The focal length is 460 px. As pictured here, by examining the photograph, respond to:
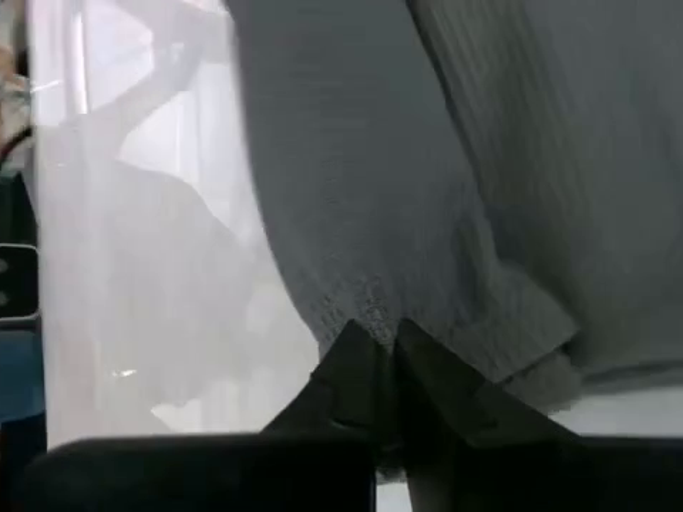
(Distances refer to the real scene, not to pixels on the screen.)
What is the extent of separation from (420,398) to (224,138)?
162mm

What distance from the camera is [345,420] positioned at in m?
0.06

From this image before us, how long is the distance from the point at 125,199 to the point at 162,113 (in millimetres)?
48

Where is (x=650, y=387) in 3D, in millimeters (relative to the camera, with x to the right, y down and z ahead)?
(85, 36, 125)

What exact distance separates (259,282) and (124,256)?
0.291 feet

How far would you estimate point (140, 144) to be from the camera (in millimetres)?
231

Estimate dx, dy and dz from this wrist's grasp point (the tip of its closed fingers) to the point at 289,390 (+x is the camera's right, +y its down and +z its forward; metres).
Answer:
(-0.032, 0.035, 0.075)

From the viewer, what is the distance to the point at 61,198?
0.850 feet

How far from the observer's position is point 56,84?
10.43 inches

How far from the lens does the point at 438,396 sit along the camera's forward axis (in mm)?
69

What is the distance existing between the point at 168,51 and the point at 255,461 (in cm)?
23.5

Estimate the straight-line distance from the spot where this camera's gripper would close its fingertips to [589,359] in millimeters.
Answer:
62

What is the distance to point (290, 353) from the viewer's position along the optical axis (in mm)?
183

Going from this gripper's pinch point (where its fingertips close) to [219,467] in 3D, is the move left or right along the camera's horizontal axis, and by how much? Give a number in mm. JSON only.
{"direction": "left", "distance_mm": 20}

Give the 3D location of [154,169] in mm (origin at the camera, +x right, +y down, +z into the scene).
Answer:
(-92, -42, 225)

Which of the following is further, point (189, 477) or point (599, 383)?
point (599, 383)

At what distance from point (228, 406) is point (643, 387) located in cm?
15.6

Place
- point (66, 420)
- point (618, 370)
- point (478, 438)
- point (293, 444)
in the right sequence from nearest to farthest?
point (293, 444), point (478, 438), point (618, 370), point (66, 420)

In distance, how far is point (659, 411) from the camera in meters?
0.12

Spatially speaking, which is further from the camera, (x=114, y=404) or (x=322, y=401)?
(x=114, y=404)

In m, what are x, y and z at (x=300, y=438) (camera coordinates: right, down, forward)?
(-0.003, 0.014, 0.035)

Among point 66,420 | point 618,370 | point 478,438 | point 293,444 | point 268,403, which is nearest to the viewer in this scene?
point 293,444

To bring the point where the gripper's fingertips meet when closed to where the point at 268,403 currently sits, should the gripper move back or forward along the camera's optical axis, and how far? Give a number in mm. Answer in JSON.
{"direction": "forward", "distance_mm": 81}

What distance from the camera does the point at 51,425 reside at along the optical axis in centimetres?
26.1

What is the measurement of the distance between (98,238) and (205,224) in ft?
0.25

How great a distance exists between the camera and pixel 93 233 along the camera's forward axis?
0.24 metres
